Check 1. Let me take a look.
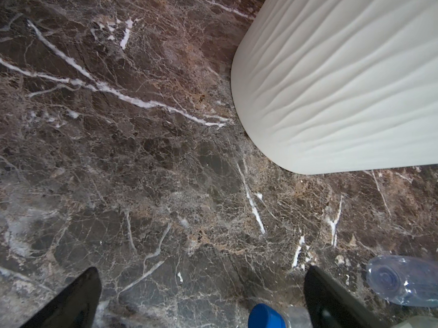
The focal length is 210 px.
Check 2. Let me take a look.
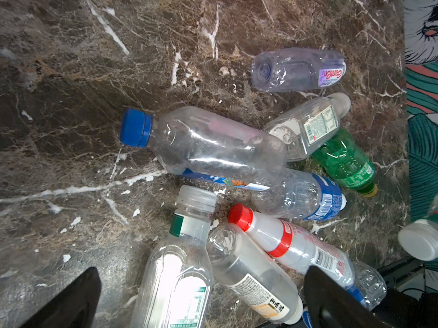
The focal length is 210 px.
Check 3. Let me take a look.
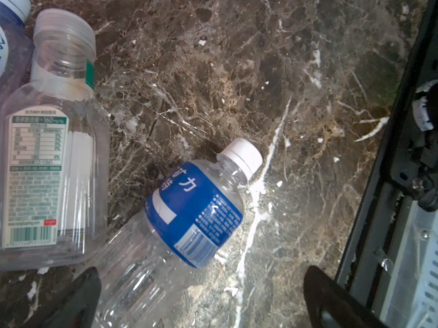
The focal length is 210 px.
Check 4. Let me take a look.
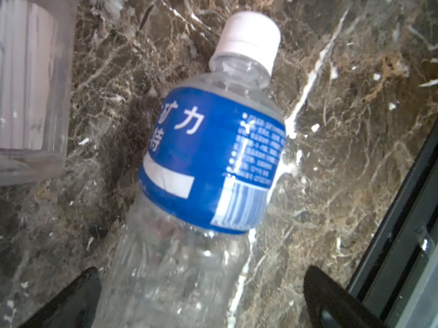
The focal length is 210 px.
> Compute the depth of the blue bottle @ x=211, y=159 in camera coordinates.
7.7cm
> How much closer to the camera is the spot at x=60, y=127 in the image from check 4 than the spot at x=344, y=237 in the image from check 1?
19.6cm
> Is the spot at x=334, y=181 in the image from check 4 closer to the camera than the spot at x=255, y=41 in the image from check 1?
yes
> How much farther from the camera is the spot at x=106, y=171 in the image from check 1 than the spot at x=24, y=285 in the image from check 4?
8.4cm
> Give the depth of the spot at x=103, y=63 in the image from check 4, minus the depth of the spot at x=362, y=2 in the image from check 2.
-37.9cm
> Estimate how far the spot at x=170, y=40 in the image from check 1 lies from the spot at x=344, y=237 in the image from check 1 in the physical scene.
34.0cm
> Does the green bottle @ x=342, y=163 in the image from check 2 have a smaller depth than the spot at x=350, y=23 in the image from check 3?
no
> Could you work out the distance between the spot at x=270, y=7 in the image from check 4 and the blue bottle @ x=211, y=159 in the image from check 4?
12.8cm
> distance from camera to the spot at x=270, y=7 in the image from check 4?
14.7cm
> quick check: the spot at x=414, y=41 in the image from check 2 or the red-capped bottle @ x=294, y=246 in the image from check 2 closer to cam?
the red-capped bottle @ x=294, y=246 in the image from check 2
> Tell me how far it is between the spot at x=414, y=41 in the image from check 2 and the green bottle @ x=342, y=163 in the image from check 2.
60.3cm
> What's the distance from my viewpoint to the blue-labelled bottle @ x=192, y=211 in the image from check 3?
13.1cm
